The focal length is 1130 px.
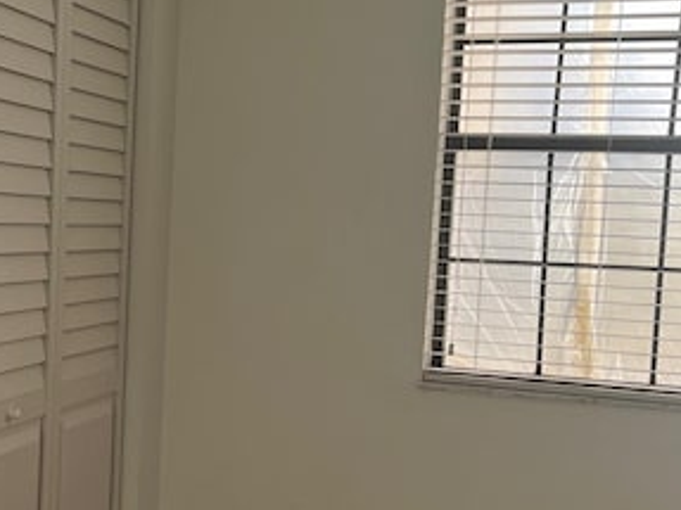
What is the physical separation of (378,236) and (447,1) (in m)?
0.65

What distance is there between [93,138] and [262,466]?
3.50 ft

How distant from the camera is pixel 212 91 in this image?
10.7 ft

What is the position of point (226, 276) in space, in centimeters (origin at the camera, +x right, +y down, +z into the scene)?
(-33, 6, 327)

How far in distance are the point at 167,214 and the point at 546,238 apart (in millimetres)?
1056

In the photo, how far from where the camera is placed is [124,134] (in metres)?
3.08

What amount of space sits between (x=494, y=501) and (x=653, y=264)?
0.75m

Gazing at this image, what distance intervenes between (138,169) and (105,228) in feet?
0.73

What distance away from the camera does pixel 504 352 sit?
3.14 metres

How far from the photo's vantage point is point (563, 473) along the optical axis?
3.09 metres

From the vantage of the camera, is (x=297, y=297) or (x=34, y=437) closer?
(x=34, y=437)

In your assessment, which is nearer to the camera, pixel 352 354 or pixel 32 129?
pixel 32 129

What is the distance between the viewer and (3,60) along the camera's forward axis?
2.41 metres

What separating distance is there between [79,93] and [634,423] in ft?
5.42

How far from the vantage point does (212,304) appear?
10.8 ft

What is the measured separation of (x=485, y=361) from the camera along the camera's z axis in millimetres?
3152

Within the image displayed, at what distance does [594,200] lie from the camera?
306 centimetres

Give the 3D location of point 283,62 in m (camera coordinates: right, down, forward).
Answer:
(-0.16, -0.54, 3.21)

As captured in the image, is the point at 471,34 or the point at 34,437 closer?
the point at 34,437

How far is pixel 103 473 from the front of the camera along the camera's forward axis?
3061 millimetres

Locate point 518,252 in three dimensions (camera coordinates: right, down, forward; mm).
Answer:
(466, -4, 3121)
